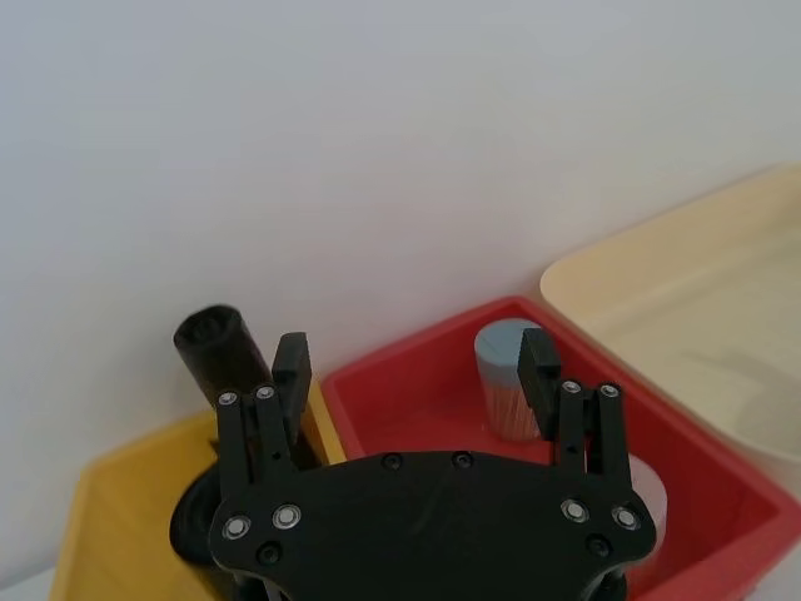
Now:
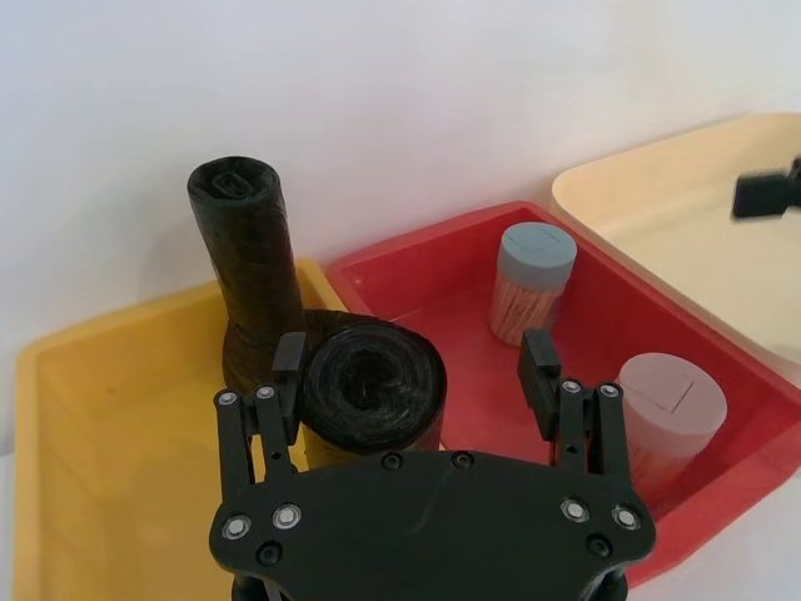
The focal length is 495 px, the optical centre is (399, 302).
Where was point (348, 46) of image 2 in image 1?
[304, 203]
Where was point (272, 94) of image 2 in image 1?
[246, 251]
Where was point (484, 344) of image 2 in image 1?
[482, 441]
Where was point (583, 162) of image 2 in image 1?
[577, 249]
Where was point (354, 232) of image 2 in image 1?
[346, 346]
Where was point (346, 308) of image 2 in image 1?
[331, 418]
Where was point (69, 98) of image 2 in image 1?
[93, 284]
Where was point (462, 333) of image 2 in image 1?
[461, 431]
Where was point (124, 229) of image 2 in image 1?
[146, 369]
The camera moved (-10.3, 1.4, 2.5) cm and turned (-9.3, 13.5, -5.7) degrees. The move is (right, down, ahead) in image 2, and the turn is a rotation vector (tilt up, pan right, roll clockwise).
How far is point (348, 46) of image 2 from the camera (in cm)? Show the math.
Match in image 1: (304, 203)
Lens distortion: small
With the camera's turn undone = (304, 203) rotated by (9.3, -13.5, 5.7) degrees = (183, 87)
Parallax in x = 183 - 348 = -165 px
Pixels from centre = 183 - 399 = -216 px
Depth = (focal length * move right - pixels from centre * move ahead) / parallax = (495 * (-10.3) - (-216) * 2.5) / (-165) = (-5098.5 - (-540)) / (-165) = -4558.5 / (-165) = 27.6 cm
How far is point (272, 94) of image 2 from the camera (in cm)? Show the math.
Match in image 1: (246, 251)
Lens distortion: small
With the camera's turn undone = (246, 251) rotated by (9.3, -13.5, 5.7) degrees = (108, 133)
Parallax in x = 108 - 272 = -164 px
Pixels from centre = 108 - 399 = -291 px
Depth = (focal length * move right - pixels from centre * move ahead) / parallax = (495 * (-10.3) - (-291) * 2.5) / (-164) = (-5098.5 - (-727.5)) / (-164) = -4371 / (-164) = 26.7 cm
